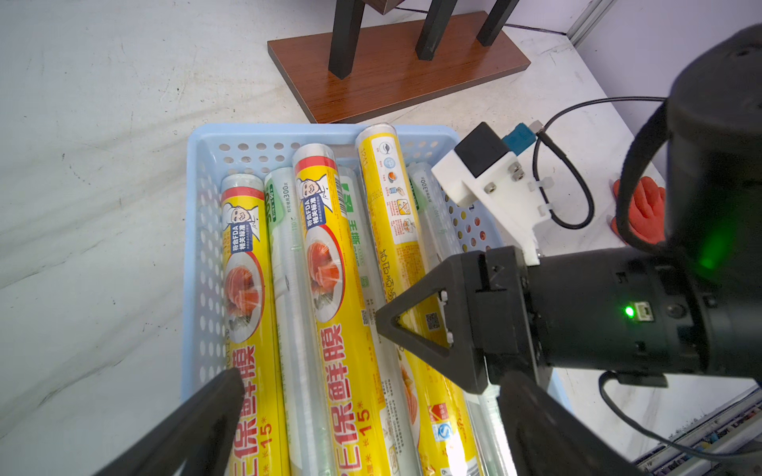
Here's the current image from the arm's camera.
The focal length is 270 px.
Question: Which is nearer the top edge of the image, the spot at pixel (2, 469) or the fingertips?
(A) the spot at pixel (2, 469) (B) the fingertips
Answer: (B) the fingertips

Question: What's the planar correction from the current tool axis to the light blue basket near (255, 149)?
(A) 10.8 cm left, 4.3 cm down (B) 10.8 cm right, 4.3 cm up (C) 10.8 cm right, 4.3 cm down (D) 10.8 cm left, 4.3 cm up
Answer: (D) 10.8 cm left, 4.3 cm up

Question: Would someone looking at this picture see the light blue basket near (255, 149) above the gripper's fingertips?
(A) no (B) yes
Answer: (B) yes

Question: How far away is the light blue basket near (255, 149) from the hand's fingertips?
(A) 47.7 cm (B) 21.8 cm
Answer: (B) 21.8 cm

